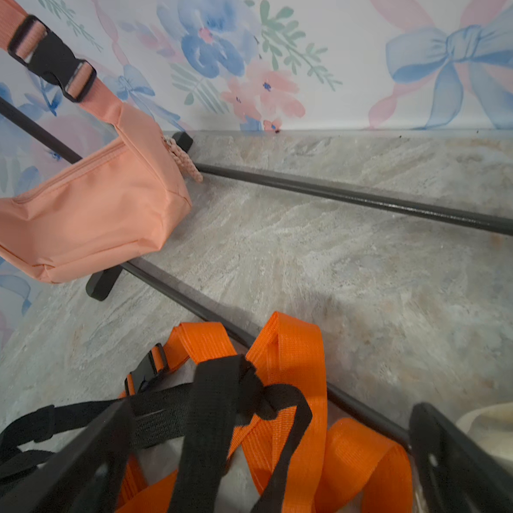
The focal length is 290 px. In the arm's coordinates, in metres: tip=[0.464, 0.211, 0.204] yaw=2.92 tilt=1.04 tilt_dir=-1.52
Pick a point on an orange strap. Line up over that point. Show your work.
Orange strap: at (347, 460)
Going straight down, the gripper lands at: (361, 426)
Gap right in the image ≈ -0.011 m
Gap up in the image ≈ -0.019 m
Image right, in the arm's axes = (cos(yaw), sin(yaw)) = (cos(2.92), sin(2.92)) = (-0.976, 0.220)
Image up, in the arm's axes = (-sin(yaw), cos(yaw)) = (-0.220, -0.976)
Move = gap right × image right + gap up × image up = -0.011 × (-0.976, 0.220) + (-0.019) × (-0.220, -0.976) = (0.015, 0.016) m
Goal = tip + move = (0.464, 0.211) + (0.015, 0.016) = (0.479, 0.227) m
Distance to move = √(0.015² + 0.016²) = 0.022 m
Lined up before moving (within 0.02 m)? 0.022 ≥ 0.02, so no
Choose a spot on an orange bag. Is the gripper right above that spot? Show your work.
Orange bag: at (102, 215)
Going straight down, the gripper lands at: (361, 426)
Gap right in the image ≈ -0.313 m
Gap up in the image ≈ 0.238 m
Image right, in the arm's axes = (cos(yaw), sin(yaw)) = (cos(2.92), sin(2.92)) = (-0.976, 0.220)
Image up, in the arm's axes = (-sin(yaw), cos(yaw)) = (-0.220, -0.976)
Move = gap right × image right + gap up × image up = -0.313 × (-0.976, 0.220) + 0.238 × (-0.220, -0.976) = (0.253, -0.301) m
Goal = tip + move = (0.464, 0.211) + (0.253, -0.301) = (0.717, -0.090) m
Distance to move = √(0.253² + (-0.301)²) = 0.393 m
Lined up (within 0.02 m)? 0.393 ≥ 0.02, so no
